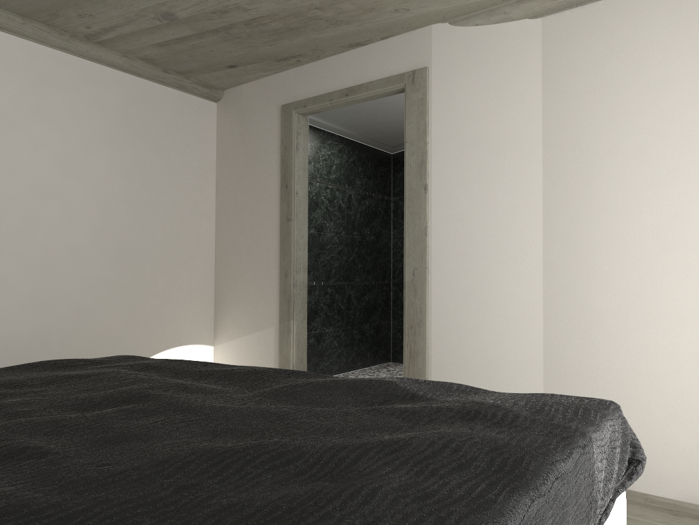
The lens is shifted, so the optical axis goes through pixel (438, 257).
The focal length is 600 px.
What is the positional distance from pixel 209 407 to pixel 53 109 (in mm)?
3544

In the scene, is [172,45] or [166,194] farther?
[166,194]

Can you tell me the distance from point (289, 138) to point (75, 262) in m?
1.77

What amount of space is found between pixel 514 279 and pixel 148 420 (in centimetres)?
248

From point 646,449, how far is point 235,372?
2153mm

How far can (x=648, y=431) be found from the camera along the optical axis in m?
3.14

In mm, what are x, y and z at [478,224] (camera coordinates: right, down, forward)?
(245, -209, 3724)

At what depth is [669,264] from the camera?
3094mm

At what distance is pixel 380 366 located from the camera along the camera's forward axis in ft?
24.8

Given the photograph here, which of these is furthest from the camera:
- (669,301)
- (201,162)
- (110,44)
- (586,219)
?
(201,162)

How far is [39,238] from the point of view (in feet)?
13.1

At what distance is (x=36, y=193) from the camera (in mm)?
3973

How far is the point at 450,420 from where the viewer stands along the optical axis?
1.44 meters

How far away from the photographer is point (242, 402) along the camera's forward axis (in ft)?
5.43

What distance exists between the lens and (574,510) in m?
1.20

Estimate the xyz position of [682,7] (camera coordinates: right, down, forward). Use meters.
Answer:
(1.27, -1.30, 3.09)

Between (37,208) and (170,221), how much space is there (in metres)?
1.04

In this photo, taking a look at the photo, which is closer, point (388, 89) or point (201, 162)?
point (388, 89)

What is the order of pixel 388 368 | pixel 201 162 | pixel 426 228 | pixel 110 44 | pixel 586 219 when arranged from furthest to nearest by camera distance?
pixel 388 368, pixel 201 162, pixel 110 44, pixel 426 228, pixel 586 219

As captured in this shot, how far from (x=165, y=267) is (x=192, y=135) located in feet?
3.83

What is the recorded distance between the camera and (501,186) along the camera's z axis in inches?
144

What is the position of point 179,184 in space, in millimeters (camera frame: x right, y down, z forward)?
(-2173, -617, 4990)
